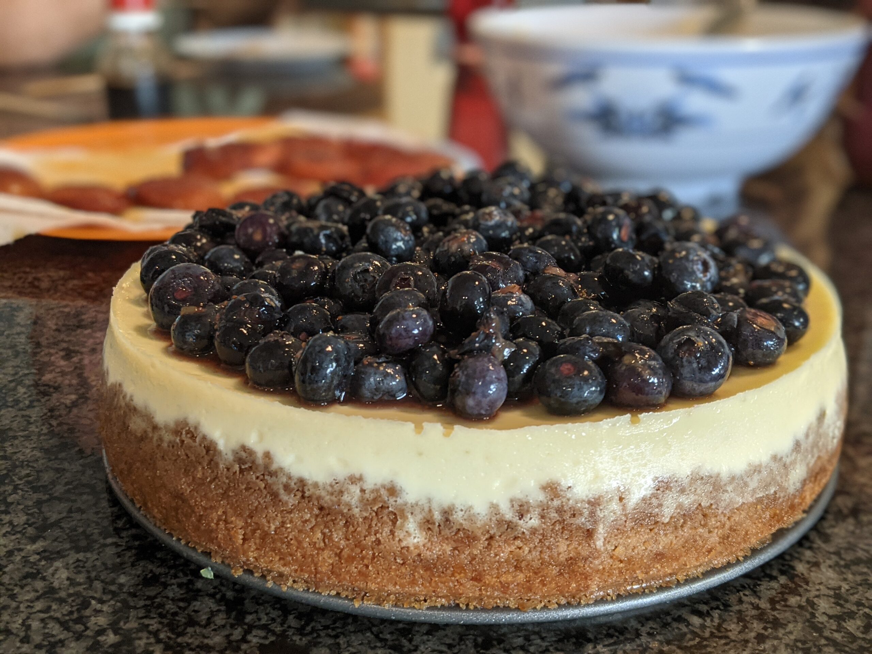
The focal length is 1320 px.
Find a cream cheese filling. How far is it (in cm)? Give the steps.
Position in the image: (501, 438)
Edges: (109, 381), (836, 433)
Size in pixels = sqrt((836 - 109)**2 + (433 - 381)**2) = 729 px
Real size ~ 20.7 cm
Distance from the camera = focal length * real size / size in pixels = 1320 * 20.7 / 729 = 37.5 cm
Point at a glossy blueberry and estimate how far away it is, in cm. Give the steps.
Position in the image: (696, 360)
Edges: (678, 328), (713, 391)
Size in pixels = sqrt((713 - 678)**2 + (391 - 328)**2) = 72 px
Real size ~ 2.1 cm
Distance from the camera = focal length * real size / size in pixels = 1320 * 2.1 / 72 = 38.5 cm
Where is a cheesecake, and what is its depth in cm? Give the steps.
Position in the image: (466, 472)
Edges: (111, 467), (827, 478)
Size in pixels = sqrt((827 - 111)**2 + (478 - 467)**2) = 716 px
Real size ~ 20.5 cm
Distance from the camera = focal length * real size / size in pixels = 1320 * 20.5 / 716 = 37.8 cm
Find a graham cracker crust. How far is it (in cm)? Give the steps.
Position in the image: (446, 536)
Edges: (121, 484), (785, 526)
Size in pixels = sqrt((785 - 121)**2 + (526 - 484)**2) = 665 px
Real size ~ 19.2 cm
Distance from the camera = focal length * real size / size in pixels = 1320 * 19.2 / 665 = 38.1 cm
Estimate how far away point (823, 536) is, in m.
0.435
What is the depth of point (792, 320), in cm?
42.9
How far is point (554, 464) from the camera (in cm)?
37.0
